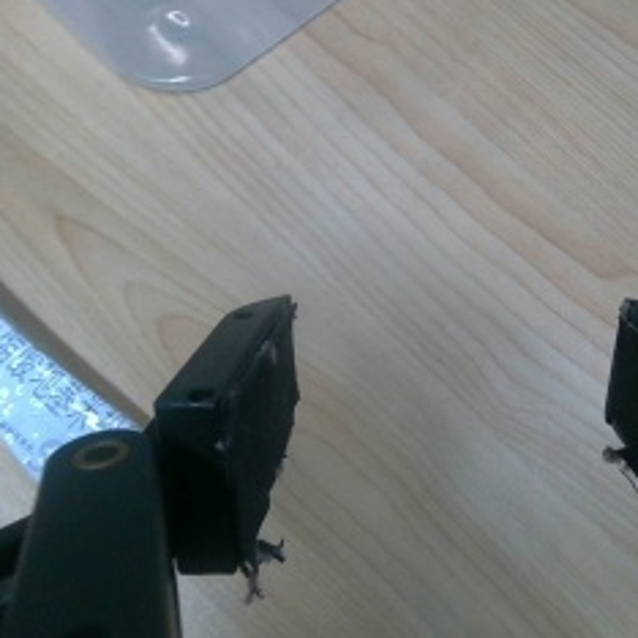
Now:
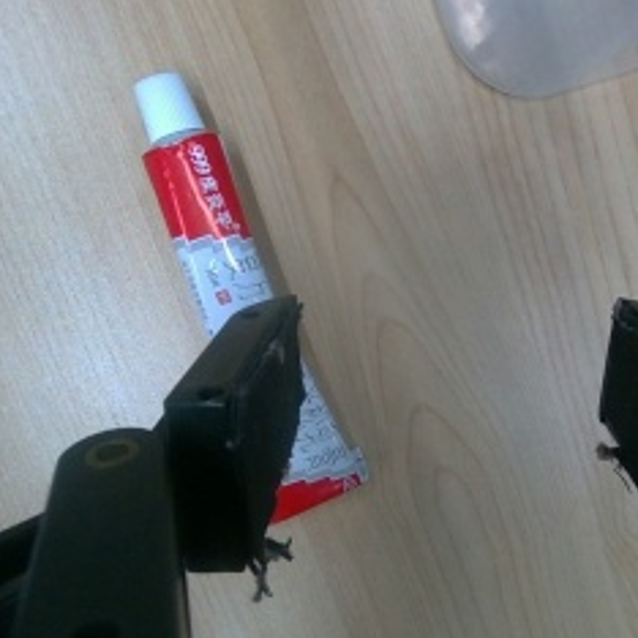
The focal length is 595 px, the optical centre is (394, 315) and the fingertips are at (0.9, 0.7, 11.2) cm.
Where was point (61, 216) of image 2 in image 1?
out of view
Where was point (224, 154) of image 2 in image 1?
out of view
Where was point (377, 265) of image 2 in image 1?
[132, 275]
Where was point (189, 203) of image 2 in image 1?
out of view
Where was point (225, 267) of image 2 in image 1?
out of view
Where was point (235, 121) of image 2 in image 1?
out of view
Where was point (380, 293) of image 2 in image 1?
[145, 296]
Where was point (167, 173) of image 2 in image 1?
out of view
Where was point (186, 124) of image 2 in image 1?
out of view
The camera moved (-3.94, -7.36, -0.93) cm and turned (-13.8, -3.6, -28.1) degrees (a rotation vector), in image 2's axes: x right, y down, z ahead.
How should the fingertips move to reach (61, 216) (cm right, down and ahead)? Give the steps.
In image 1: out of view, so can't triangulate
Estimated depth ~ 16.7 cm
Right of the camera = (x - centre x) * depth / focal length = (61 - 394) * 16.7 / 595 = -9.3 cm
Down from the camera = (y - centre y) * depth / focal length = (216 - 315) * 16.7 / 595 = -2.8 cm
Offset = (right, down, depth) - fingertips = (-9.3, -2.8, 16.7) - (0.9, 0.7, 11.2) = (-10.2, -3.5, 5.5) cm
Would closing now pinch that exact spot? no
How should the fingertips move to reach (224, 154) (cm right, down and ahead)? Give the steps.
In image 1: out of view, so can't triangulate
Estimated depth ~ 16.2 cm
Right of the camera = (x - centre x) * depth / focal length = (224 - 394) * 16.2 / 595 = -4.6 cm
Down from the camera = (y - centre y) * depth / focal length = (154 - 315) * 16.2 / 595 = -4.4 cm
Offset = (right, down, depth) - fingertips = (-4.6, -4.4, 16.2) - (0.9, 0.7, 11.2) = (-5.5, -5.1, 5.0) cm
Would closing now pinch that exact spot? no
